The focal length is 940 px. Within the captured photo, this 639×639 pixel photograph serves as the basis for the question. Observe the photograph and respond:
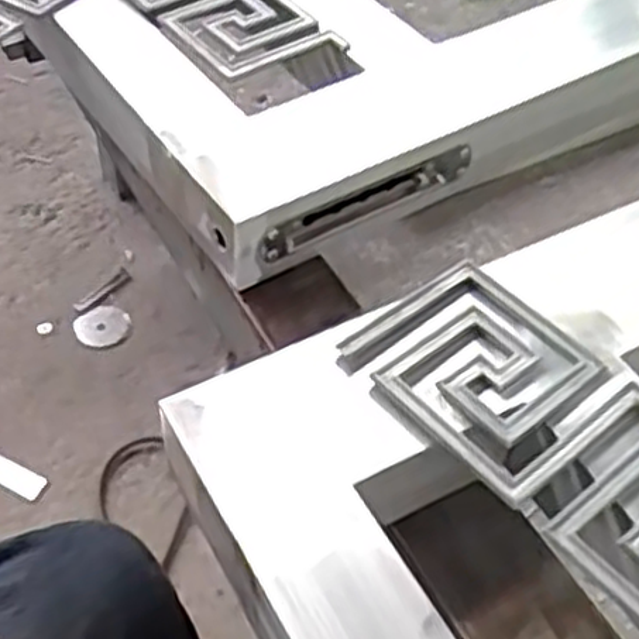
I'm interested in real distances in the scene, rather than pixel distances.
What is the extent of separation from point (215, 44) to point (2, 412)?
22.28 inches

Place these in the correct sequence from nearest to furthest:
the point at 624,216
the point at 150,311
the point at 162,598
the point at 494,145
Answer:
the point at 162,598 → the point at 624,216 → the point at 494,145 → the point at 150,311

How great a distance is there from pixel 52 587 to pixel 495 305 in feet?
1.051

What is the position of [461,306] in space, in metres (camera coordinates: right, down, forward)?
(0.090, -0.009, 0.605)

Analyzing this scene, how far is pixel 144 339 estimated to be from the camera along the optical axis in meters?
1.224

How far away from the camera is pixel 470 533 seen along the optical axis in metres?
0.586

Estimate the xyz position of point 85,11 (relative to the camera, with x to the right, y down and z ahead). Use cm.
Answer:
(-22.0, -29.0, 85.8)

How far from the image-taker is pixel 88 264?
130.6 centimetres

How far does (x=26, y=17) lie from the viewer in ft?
2.741

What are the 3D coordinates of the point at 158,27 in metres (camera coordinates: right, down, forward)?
(-0.145, -0.263, 0.827)

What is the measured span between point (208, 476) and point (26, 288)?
2.680 ft

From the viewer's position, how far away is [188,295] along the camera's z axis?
4.093 feet

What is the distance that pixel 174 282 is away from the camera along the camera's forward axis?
126.3 centimetres

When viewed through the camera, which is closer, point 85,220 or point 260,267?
point 260,267

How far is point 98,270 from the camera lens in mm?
1305

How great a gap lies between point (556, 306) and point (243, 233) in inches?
8.64

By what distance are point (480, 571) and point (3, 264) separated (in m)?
0.924

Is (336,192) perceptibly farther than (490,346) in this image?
Yes

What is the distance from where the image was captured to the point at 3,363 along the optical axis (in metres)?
1.194

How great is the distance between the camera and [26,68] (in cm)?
155.4

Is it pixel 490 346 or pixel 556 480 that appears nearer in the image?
pixel 556 480

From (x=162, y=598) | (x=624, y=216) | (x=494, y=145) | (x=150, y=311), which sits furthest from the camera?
(x=150, y=311)

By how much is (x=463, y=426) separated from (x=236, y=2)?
0.504 m
